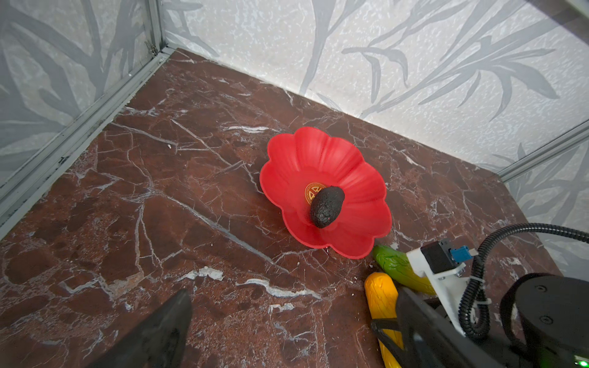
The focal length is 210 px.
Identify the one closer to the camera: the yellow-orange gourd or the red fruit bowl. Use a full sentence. Comparing the yellow-orange gourd with the red fruit bowl, the nearer to the camera is the yellow-orange gourd.
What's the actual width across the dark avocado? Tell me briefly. The dark avocado measures 5.0 cm across.
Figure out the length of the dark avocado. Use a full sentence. The object referred to as the dark avocado is roughly 7.2 cm long.
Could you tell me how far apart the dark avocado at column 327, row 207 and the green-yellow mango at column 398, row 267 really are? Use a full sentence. The vector from the dark avocado to the green-yellow mango has a length of 14.6 cm.
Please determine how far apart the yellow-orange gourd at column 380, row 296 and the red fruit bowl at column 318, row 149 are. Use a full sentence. From the yellow-orange gourd to the red fruit bowl it is 27.3 cm.
